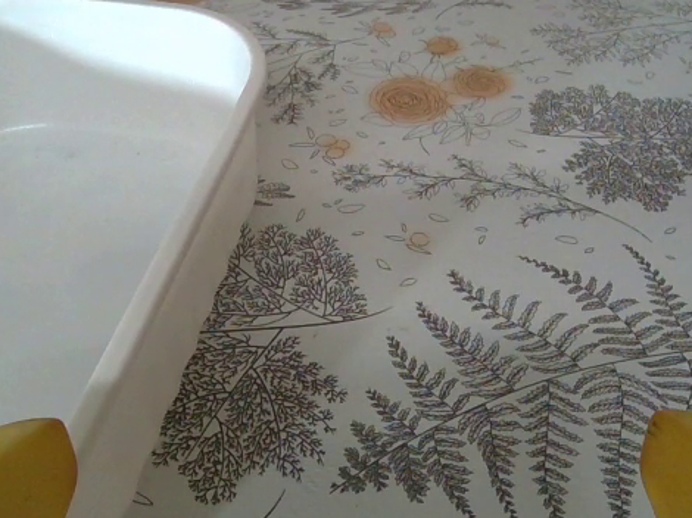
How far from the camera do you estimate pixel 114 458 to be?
0.135m

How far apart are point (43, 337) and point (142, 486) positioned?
6.4 cm

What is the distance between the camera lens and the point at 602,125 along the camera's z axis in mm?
273

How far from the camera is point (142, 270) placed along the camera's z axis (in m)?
0.213

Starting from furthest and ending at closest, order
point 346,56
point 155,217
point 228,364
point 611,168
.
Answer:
point 346,56, point 611,168, point 155,217, point 228,364

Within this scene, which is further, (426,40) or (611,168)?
(426,40)

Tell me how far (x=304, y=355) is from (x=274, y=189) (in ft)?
0.268

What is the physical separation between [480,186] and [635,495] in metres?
0.130

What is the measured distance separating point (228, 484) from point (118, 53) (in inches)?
7.01

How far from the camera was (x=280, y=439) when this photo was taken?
17.8cm

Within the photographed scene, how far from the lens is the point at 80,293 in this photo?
20.7cm

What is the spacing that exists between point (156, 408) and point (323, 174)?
0.128m

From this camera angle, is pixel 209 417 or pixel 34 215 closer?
pixel 209 417

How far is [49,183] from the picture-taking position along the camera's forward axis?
239mm

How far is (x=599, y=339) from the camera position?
199mm

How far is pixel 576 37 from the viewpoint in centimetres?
32.6

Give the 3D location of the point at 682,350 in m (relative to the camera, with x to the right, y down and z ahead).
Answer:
(0.115, 0.031, 0.196)

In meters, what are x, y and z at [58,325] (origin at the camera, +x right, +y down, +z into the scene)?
(-0.099, 0.023, 0.199)

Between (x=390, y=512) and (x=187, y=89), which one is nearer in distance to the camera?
(x=390, y=512)

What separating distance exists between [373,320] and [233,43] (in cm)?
11.7

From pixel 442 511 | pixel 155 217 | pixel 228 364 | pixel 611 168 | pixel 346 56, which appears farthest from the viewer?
pixel 346 56

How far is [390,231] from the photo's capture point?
23.1 cm

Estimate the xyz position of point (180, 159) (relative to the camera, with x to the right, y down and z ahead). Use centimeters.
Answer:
(-7.2, -4.3, 24.9)
